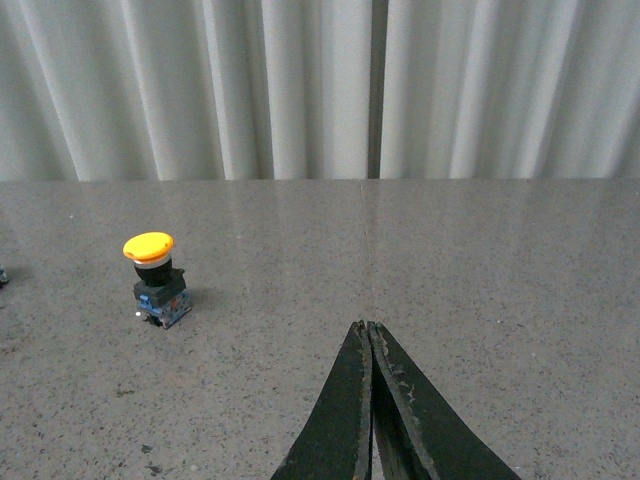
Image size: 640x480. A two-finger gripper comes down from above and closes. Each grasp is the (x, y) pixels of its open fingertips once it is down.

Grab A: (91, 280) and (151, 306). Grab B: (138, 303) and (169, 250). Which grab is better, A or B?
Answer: B

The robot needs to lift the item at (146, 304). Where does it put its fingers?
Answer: [[117, 283], [192, 264]]

